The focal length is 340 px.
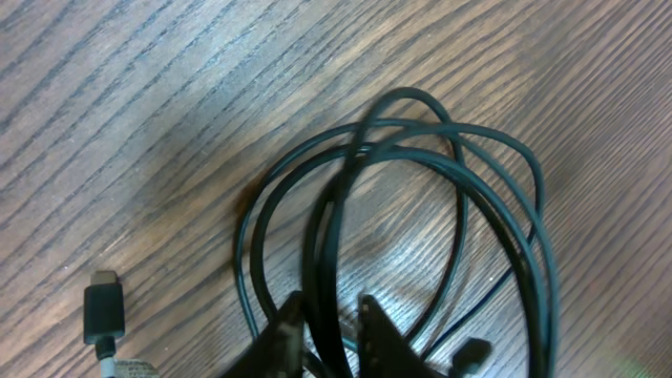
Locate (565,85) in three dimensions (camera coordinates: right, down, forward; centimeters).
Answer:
(12.0, -5.5, 17.7)

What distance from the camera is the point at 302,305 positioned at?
0.097 m

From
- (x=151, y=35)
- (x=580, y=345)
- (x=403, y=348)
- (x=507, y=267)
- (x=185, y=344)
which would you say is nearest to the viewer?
(x=403, y=348)

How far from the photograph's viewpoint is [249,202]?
146 millimetres

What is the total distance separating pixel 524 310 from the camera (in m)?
0.186

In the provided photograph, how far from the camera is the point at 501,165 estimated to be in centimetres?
17.5

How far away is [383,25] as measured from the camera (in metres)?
0.149

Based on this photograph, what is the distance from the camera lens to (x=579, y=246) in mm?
198

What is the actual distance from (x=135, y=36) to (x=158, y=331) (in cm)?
12.1

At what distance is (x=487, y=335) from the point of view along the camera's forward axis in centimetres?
19.2

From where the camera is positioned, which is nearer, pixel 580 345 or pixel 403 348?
pixel 403 348

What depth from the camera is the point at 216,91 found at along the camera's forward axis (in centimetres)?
13.8

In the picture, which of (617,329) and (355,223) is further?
(617,329)

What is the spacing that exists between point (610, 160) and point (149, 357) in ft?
0.850

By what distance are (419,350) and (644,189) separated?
0.545 ft

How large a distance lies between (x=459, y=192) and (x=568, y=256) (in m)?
0.087

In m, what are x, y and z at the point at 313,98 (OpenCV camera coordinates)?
(-0.010, -0.040, 0.147)
